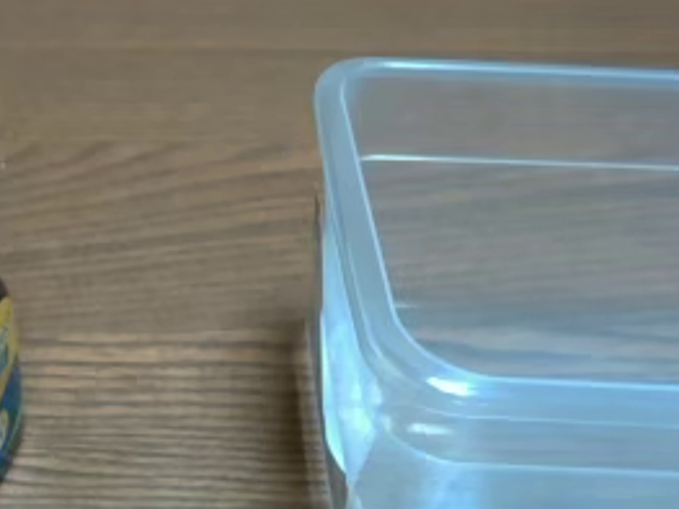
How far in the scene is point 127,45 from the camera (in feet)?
1.480

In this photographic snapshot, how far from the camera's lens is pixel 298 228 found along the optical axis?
1.171 ft

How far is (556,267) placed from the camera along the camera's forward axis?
0.324 metres

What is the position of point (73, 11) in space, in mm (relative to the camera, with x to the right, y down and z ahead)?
(-153, -140, 470)

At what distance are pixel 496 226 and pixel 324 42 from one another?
0.221 metres

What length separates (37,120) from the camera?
1.261 feet

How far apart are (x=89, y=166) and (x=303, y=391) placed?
0.495 ft

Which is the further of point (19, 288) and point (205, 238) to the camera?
point (205, 238)

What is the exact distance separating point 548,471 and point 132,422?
0.439ft

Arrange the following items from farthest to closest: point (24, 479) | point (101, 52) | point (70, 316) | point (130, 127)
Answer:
point (101, 52)
point (130, 127)
point (70, 316)
point (24, 479)

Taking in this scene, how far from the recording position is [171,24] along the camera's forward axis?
1.553ft

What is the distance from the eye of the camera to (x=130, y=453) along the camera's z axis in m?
0.258

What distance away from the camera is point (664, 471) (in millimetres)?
199

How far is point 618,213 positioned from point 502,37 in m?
0.241

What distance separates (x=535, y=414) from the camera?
0.595ft

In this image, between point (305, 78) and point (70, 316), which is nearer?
point (70, 316)

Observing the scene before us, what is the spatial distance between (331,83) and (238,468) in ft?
0.398

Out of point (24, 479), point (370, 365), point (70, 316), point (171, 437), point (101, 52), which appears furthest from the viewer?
point (101, 52)

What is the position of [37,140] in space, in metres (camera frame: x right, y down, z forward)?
(-0.140, -0.053, 0.374)

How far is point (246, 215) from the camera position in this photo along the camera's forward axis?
0.358 meters

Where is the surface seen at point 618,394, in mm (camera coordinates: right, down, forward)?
(56, 29, 184)

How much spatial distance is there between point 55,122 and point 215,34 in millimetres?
123

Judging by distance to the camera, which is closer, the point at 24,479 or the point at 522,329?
the point at 24,479
